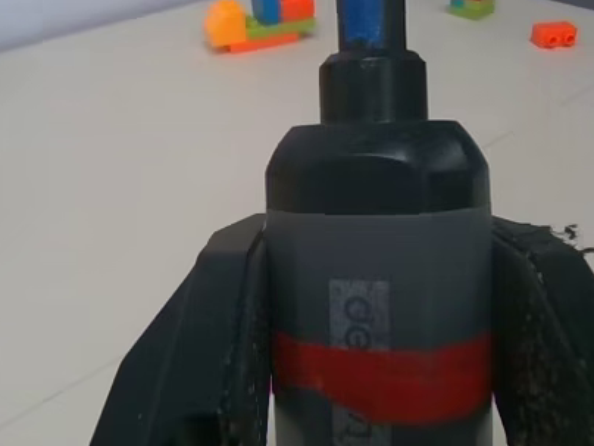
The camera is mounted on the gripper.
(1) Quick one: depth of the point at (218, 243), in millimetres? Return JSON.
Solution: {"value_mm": 86}
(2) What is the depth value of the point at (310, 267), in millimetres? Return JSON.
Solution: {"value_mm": 77}
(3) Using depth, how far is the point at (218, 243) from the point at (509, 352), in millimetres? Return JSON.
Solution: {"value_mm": 43}
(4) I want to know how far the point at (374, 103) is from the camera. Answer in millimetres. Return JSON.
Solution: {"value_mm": 80}
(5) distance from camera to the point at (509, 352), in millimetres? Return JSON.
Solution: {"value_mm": 77}
